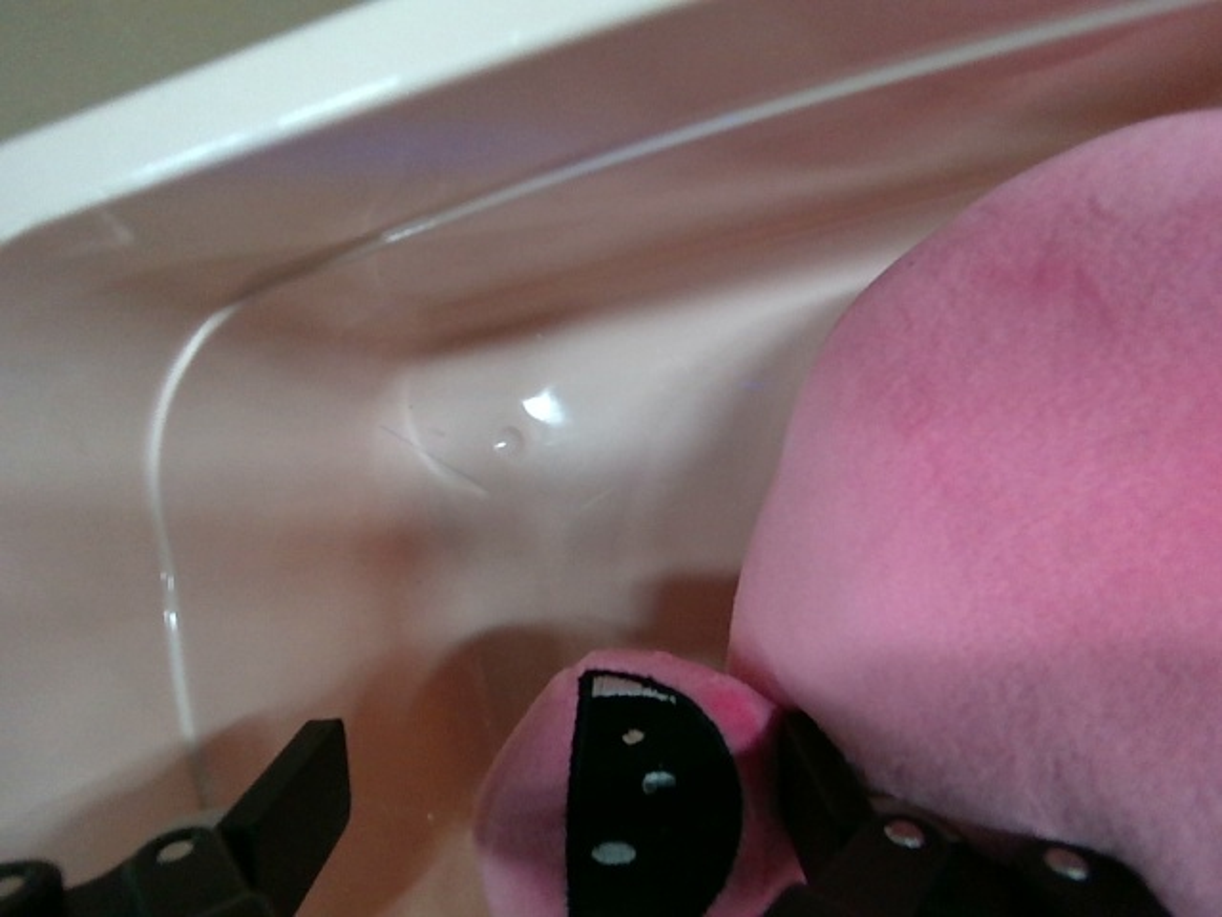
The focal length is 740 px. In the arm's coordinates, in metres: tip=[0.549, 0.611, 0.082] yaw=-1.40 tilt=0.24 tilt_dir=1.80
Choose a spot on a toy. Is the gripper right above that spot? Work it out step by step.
Toy: at (982, 587)
Where the gripper would land: (566, 730)
Gap right in the image ≈ 0.076 m
Gap up in the image ≈ 0.046 m
Image right, in the arm's axes = (cos(yaw), sin(yaw)) = (cos(-1.40), sin(-1.40)) = (0.170, -0.985)
Image up, in the arm's axes = (-sin(yaw), cos(yaw)) = (0.985, 0.170)
Move = gap right × image right + gap up × image up = 0.076 × (0.170, -0.985) + 0.046 × (0.985, 0.170) = (0.058, -0.067) m
Target = tip + move = (0.549, 0.611) + (0.058, -0.067) = (0.607, 0.544) m
Length of the move = √(0.058² + (-0.067)²) = 0.089 m
Lined up (within 0.02 m)? 0.089 ≥ 0.02, so no
